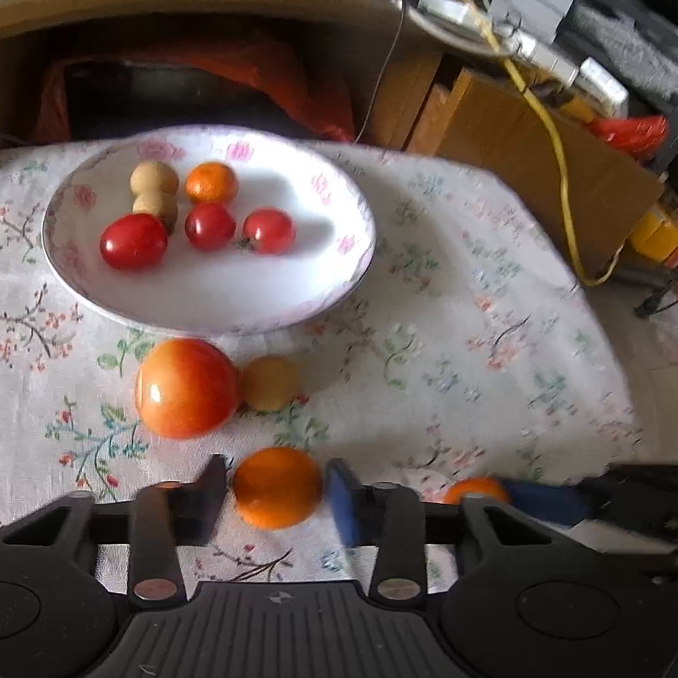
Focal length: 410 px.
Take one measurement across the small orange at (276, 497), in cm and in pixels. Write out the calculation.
True size ~ 3.2 cm
Edge pixels: (275, 447), (278, 529)
Size in pixels = sqrt((278 - 275)**2 + (529 - 447)**2) = 82 px
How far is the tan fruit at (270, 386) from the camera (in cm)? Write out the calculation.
True size ~ 2.5 cm
Edge pixels: (267, 355), (273, 411)
Size in pixels = sqrt((273 - 267)**2 + (411 - 355)**2) = 56 px
Depth = focal length * true size / size in pixels = 410 * 2.5 / 56 = 18.3 cm
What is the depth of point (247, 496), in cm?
14.6
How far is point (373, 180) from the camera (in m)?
0.30
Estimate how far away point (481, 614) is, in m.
0.05
